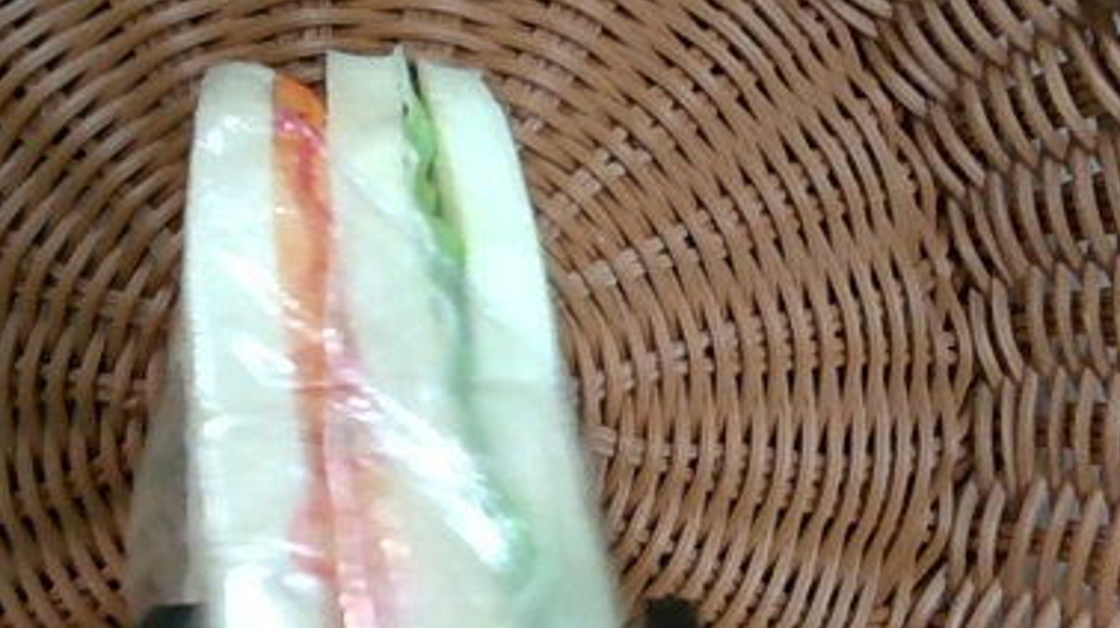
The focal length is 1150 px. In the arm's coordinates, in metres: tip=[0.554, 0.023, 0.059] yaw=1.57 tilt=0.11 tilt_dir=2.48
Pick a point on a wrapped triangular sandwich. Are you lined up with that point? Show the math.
Wrapped triangular sandwich: at (386, 505)
Where the gripper would land: (412, 595)
Gap right in the image ≈ -0.003 m
Gap up in the image ≈ 0.020 m
Image right, in the arm's axes = (cos(yaw), sin(yaw)) = (cos(1.57), sin(1.57)) = (0.001, 1.000)
Image up, in the arm's axes = (-sin(yaw), cos(yaw)) = (-1.000, 0.001)
Move = gap right * image right + gap up * image up = -0.003 * (0.001, 1.000) + 0.020 * (-1.000, 0.001) = (-0.020, -0.003) m
Goal = tip + move = (0.554, 0.023) + (-0.020, -0.003) = (0.534, 0.020) m
Distance to move = sqrt((-0.020)^2 + (-0.003)^2) = 0.02022 m
Lined up (within 0.02 m)? 0.02022 >= 0.02, so no
